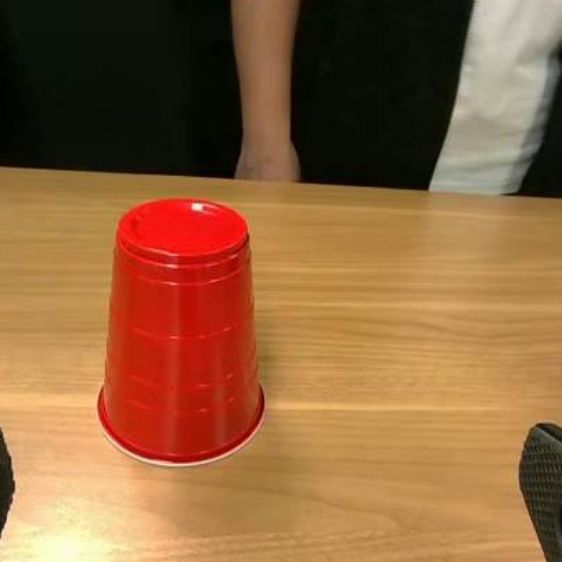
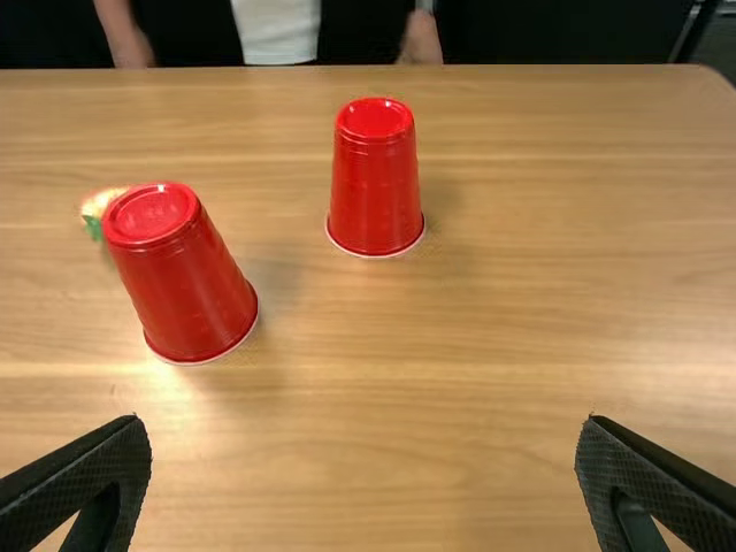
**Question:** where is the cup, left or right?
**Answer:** Left.

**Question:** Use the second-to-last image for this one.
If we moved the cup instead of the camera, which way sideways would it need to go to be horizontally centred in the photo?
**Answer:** Right.

